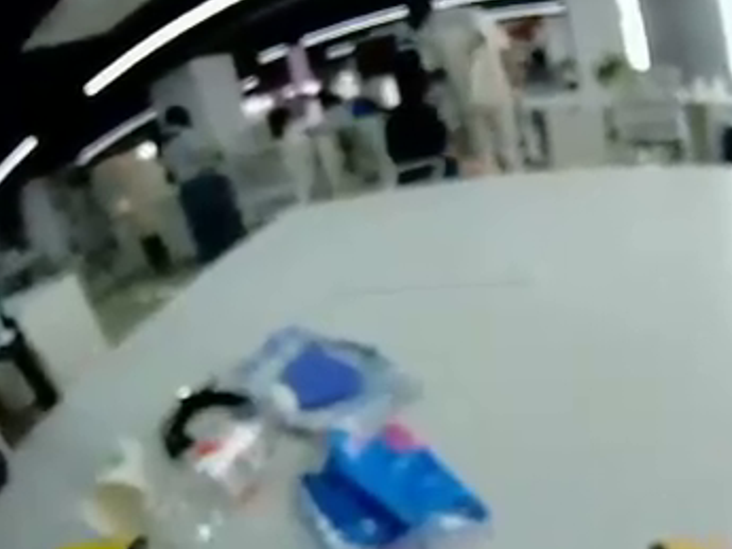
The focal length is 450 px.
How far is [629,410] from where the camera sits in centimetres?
31.1

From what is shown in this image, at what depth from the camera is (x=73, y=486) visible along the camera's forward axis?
410mm

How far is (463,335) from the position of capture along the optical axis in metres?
0.480

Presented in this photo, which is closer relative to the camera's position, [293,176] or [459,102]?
[459,102]

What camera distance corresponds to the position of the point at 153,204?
184.68 inches

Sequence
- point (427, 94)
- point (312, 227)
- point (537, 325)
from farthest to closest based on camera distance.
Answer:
point (427, 94), point (312, 227), point (537, 325)

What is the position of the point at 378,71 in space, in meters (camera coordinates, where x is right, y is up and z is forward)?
(0.081, 1.626, 3.324)

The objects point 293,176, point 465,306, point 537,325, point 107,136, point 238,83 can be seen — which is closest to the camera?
point 537,325

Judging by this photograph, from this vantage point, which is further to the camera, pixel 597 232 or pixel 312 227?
pixel 312 227

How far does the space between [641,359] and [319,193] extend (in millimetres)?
3133

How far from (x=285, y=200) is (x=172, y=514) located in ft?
9.308

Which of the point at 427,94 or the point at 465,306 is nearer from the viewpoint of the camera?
the point at 465,306

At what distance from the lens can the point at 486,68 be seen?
244.2cm

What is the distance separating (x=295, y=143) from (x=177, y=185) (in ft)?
3.857

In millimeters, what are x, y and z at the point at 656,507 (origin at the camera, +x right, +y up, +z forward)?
(193, -147, 223)

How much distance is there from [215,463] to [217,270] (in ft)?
2.390

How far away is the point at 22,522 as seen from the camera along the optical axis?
36.5 centimetres

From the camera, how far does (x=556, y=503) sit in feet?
0.841

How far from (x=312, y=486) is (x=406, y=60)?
135.98 inches

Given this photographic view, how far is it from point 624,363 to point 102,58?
5.410 meters

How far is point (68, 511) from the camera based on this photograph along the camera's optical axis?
36.9cm

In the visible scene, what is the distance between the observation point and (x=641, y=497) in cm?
23.5

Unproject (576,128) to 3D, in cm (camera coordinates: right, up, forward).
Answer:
(143.2, 107.9, 281.0)
